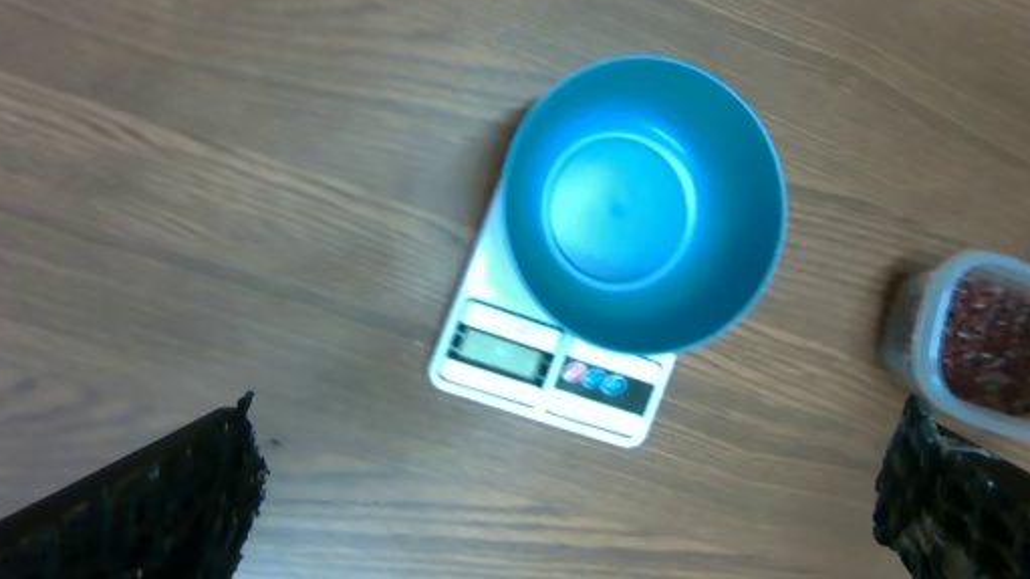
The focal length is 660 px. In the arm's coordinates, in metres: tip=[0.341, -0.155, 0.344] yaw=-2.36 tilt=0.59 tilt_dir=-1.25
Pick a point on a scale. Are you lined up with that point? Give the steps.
Scale: pixel (510, 364)
Going straight down, the gripper lands at: (429, 301)
Offset right in the picture ≈ 0.052 m
Offset up in the picture ≈ -0.040 m
Picture right, in the arm's axes = (cos(yaw), sin(yaw)) = (cos(-2.36), sin(-2.36)) = (-0.710, -0.704)
Picture up, in the arm's axes = (-sin(yaw), cos(yaw)) = (0.704, -0.710)
Move = offset right * picture right + offset up * picture up = 0.052 * (-0.710, -0.704) + (-0.040) * (0.704, -0.710) = (-0.065, -0.008) m
Goal = tip + move = (0.341, -0.155) + (-0.065, -0.008) = (0.276, -0.163) m
Length of the move = sqrt((-0.065)^2 + (-0.008)^2) = 0.065 m
Lined up (within 0.02 m)? 0.065 >= 0.02, so no
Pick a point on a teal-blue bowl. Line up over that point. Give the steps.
Teal-blue bowl: pixel (646, 184)
Going straight down, the gripper lands at: (429, 301)
Offset right in the picture ≈ 0.137 m
Offset up in the picture ≈ 0.078 m
Picture right, in the arm's axes = (cos(yaw), sin(yaw)) = (cos(-2.36), sin(-2.36)) = (-0.710, -0.704)
Picture up, in the arm's axes = (-sin(yaw), cos(yaw)) = (0.704, -0.710)
Move = offset right * picture right + offset up * picture up = 0.137 * (-0.710, -0.704) + 0.078 * (0.704, -0.710) = (-0.042, -0.152) m
Goal = tip + move = (0.341, -0.155) + (-0.042, -0.152) = (0.299, -0.307) m
Length of the move = sqrt((-0.042)^2 + (-0.152)^2) = 0.158 m
Lined up before the move (within 0.02 m)? 0.158 >= 0.02, so no
